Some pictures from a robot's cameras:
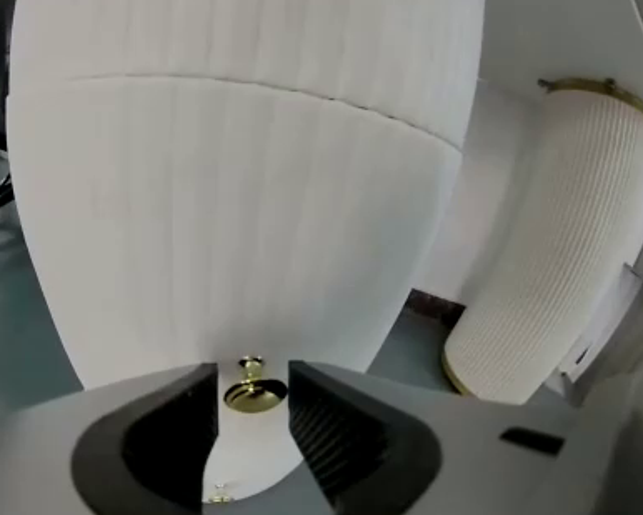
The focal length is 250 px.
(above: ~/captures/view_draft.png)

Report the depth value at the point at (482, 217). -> That's 26.8 inches.
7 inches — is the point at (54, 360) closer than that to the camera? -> No
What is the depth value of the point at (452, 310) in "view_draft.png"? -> About 31.7 inches from the camera.
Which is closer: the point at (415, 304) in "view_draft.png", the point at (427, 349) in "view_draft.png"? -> The point at (427, 349) in "view_draft.png" is the nearer one.
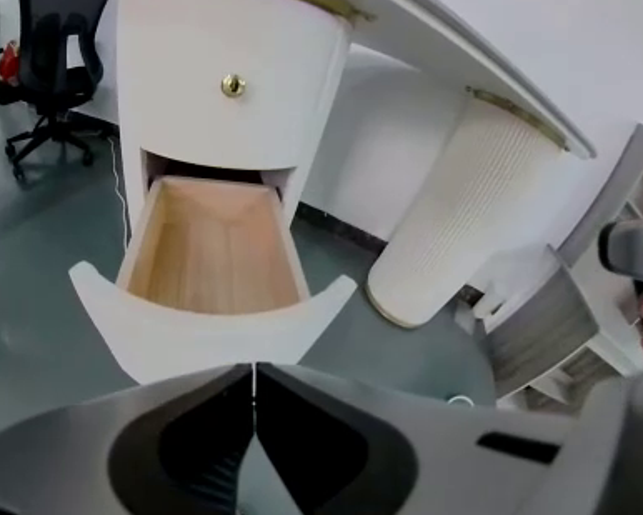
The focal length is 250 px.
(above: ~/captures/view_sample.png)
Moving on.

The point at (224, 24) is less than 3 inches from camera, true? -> No
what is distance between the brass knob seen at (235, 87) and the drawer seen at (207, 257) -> My estimate is 10.6 inches.
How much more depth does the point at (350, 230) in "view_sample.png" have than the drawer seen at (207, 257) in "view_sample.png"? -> Just about 27.8 inches.
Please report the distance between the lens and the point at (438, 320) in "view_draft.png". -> Estimated at 32.1 inches.
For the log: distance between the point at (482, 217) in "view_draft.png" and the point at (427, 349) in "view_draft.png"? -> Around 15.2 inches.
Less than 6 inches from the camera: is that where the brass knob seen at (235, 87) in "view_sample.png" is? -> No
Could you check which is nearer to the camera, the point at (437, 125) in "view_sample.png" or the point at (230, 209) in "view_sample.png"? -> Closer: the point at (230, 209) in "view_sample.png"
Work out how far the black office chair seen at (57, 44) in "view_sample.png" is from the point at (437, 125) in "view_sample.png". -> Approximately 61.5 inches.
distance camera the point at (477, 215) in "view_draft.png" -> It's 26.9 inches away.
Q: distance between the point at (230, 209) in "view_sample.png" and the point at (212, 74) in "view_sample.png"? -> roughly 10.1 inches
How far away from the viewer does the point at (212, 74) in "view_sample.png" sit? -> About 8.7 inches.
